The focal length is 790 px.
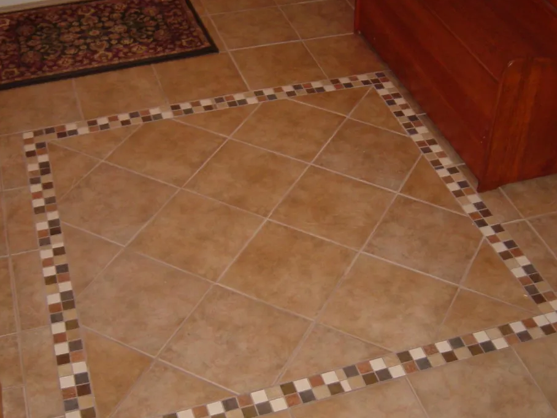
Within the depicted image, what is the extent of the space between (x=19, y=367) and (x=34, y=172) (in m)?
0.92

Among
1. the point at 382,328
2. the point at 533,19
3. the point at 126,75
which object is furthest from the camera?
the point at 126,75

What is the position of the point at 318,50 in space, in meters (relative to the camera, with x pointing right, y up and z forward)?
(0.19, 0.74, 3.69)

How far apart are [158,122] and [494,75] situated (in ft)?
4.43

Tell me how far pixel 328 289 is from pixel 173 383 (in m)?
0.59

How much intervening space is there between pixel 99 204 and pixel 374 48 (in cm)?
153

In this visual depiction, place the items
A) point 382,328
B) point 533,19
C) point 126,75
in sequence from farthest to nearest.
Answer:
point 126,75, point 533,19, point 382,328

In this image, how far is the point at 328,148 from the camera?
3123 millimetres

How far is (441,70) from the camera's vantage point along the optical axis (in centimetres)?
305

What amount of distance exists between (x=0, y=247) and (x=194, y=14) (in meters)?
1.72

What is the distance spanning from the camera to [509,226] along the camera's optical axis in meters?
2.81

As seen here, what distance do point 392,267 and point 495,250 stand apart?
376 millimetres

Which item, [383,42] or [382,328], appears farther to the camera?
[383,42]

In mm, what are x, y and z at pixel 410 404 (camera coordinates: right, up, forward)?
(377, -558, 2250)

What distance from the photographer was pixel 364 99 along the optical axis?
3.38 metres

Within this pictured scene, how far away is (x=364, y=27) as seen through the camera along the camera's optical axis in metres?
3.71

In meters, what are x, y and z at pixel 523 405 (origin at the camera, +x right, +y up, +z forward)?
(0.70, -0.56, 2.24)

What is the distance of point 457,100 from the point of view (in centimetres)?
298

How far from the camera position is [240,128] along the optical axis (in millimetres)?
3216

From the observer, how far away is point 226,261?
105 inches

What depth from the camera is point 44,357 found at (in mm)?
2374

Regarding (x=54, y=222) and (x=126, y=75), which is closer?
(x=54, y=222)

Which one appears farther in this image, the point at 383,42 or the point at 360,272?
the point at 383,42
